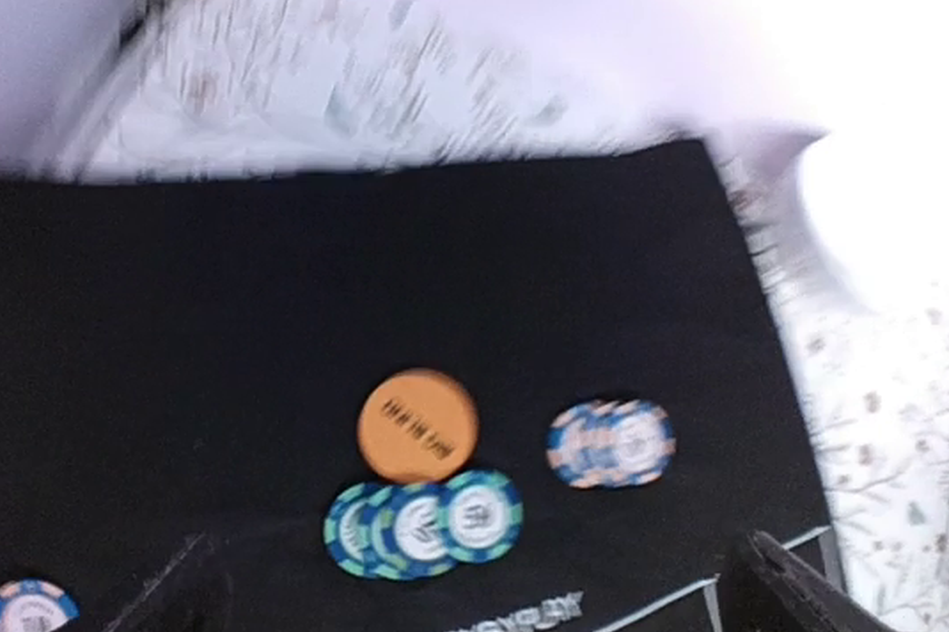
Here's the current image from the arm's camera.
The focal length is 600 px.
### Planning a pinch grasp on the orange chip: how wide is it? No need to be exact.
About 5 centimetres, judging by the image.

